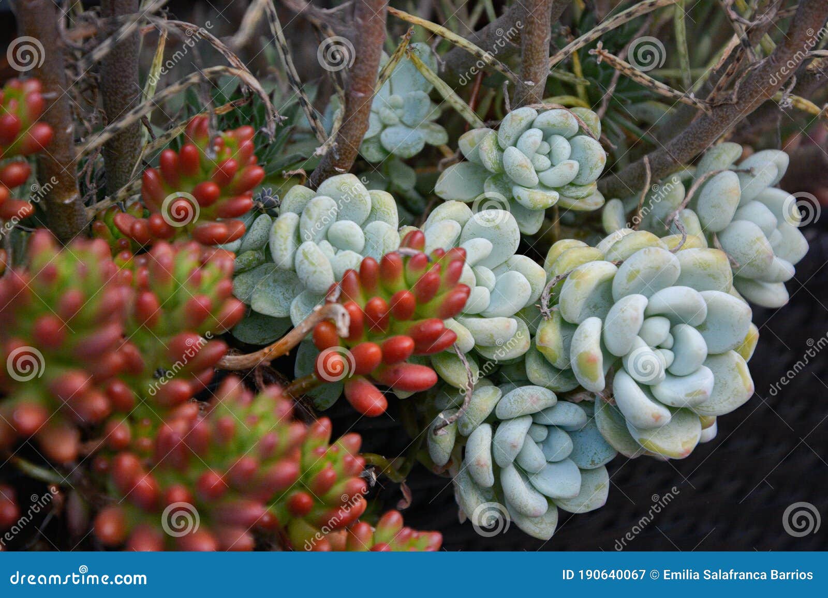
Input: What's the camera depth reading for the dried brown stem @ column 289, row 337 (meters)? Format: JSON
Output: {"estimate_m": 0.321}
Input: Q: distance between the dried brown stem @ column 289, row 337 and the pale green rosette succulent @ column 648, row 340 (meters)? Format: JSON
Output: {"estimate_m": 0.108}
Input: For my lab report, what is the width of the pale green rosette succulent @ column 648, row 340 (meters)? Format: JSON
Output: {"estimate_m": 0.062}
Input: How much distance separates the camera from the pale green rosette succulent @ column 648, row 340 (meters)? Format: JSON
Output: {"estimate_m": 0.339}
